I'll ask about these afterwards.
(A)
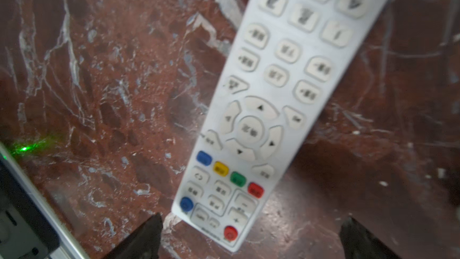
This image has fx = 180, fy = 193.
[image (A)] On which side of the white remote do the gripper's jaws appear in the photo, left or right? Left
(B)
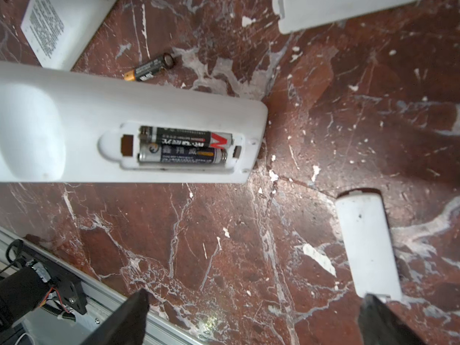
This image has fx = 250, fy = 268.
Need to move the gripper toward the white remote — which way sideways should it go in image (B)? Left
